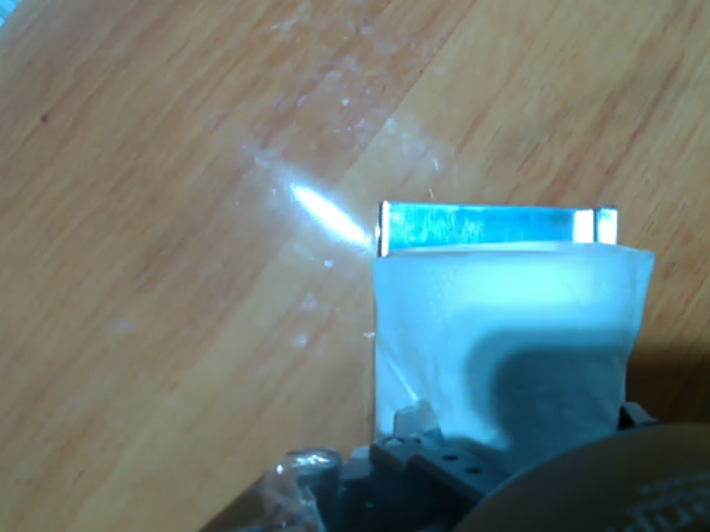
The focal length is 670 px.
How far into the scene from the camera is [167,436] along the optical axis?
1.001ft

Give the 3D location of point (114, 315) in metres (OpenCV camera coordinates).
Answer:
(-0.107, 0.022, 0.309)

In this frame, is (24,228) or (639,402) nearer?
(639,402)

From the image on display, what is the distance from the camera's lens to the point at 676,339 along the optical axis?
288 mm

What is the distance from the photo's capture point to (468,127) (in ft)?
0.977

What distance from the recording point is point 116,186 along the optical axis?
0.310m

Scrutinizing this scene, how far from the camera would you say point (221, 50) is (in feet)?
1.010

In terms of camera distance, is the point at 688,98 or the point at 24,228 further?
the point at 24,228

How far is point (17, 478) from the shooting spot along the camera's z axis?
12.21 inches

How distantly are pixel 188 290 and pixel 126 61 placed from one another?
0.107 metres

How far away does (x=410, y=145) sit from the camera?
30.0 cm

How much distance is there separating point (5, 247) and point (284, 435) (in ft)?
0.498

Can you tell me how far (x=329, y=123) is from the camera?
303 mm

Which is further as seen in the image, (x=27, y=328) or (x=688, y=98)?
(x=27, y=328)

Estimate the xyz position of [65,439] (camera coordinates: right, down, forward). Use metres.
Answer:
(-0.129, 0.078, 0.309)

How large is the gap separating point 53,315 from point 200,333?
2.61 inches

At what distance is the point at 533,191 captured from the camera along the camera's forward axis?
0.968ft

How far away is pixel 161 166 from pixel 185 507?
6.02 inches

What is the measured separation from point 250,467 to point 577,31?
243mm

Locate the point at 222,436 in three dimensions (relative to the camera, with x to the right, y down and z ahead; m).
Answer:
(-0.059, 0.076, 0.303)

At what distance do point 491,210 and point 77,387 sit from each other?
0.201 m
